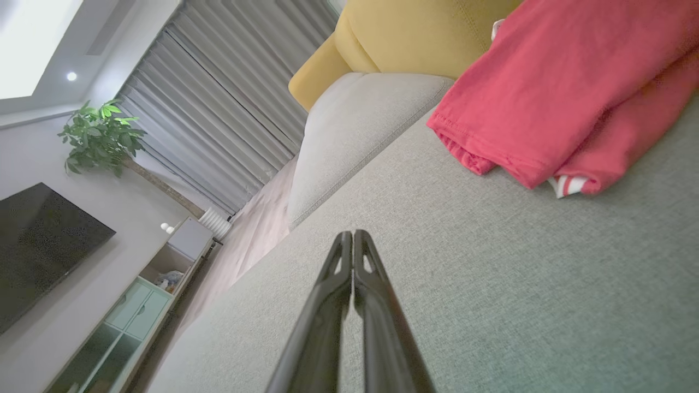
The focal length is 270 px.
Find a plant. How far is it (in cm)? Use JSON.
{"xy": [100, 137], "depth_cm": 260.7}
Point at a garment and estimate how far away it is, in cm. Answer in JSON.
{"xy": [551, 93], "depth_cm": 18.4}
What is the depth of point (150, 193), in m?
3.07
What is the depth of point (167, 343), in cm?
204.2
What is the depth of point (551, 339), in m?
0.13
